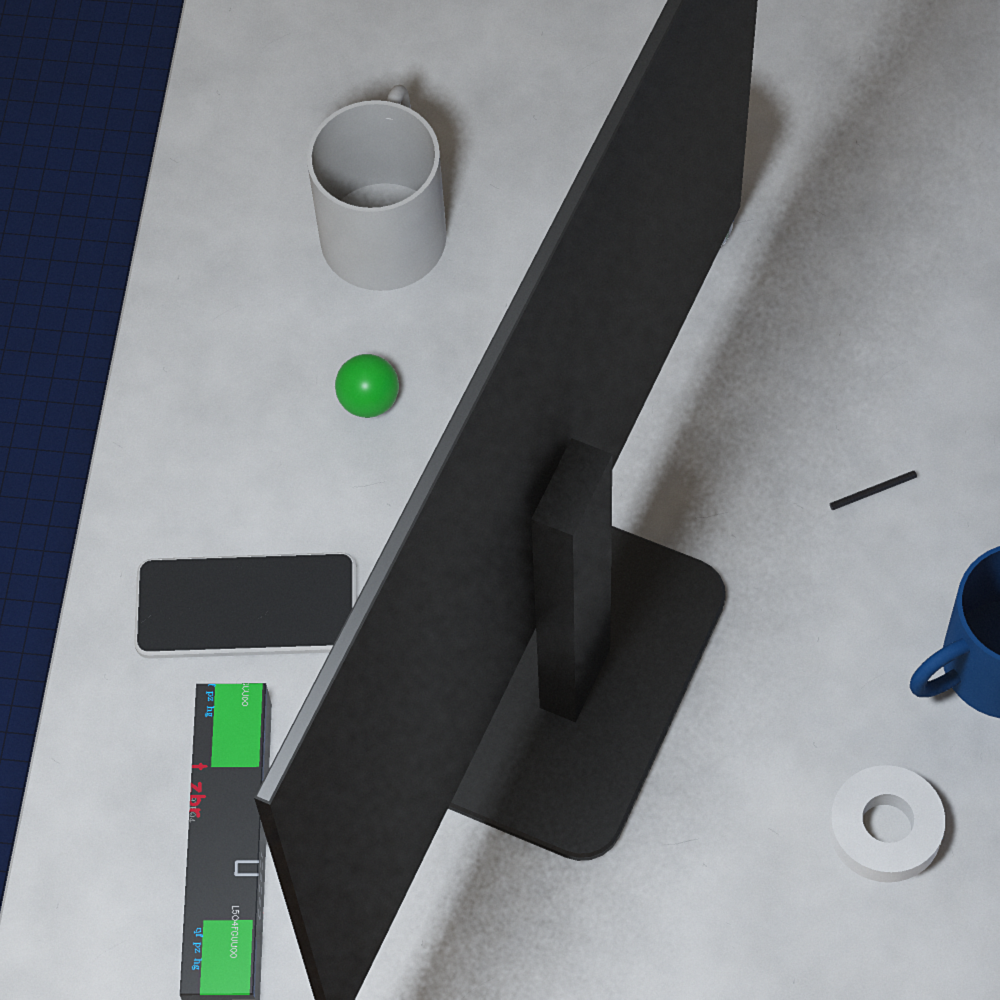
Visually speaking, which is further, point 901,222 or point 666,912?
point 901,222

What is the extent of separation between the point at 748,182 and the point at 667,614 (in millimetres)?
342

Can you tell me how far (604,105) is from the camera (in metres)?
2.03

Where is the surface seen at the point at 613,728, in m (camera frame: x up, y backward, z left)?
(-0.144, -1.801, -0.072)

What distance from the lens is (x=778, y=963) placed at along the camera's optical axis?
1740 mm

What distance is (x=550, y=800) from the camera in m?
1.78

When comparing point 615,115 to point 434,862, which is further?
point 434,862

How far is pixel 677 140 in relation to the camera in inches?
61.86

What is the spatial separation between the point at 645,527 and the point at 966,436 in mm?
224

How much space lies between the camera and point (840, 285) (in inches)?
76.92

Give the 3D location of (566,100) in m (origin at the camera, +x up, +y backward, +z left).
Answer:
(0.284, -2.029, -0.047)

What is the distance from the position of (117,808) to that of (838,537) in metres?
0.50

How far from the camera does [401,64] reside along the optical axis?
6.717 feet

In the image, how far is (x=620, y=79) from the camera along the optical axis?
2.04 meters

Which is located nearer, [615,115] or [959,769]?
[615,115]

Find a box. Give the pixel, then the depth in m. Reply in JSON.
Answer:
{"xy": [226, 844], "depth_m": 1.746}

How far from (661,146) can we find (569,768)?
1.448ft

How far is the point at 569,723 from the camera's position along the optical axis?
1804mm
